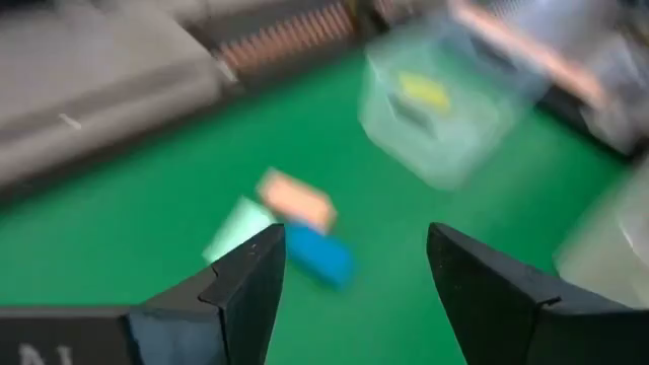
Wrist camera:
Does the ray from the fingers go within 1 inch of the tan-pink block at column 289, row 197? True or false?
False
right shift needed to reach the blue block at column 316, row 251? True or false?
False
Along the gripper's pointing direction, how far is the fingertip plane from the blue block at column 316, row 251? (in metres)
0.137 metres
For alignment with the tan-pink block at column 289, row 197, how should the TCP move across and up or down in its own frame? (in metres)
Left 0.044 metres, down 0.054 metres
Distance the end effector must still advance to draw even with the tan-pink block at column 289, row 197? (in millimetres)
175 millimetres
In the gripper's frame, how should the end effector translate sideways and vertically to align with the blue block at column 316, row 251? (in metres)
Left 0.019 metres, down 0.087 metres
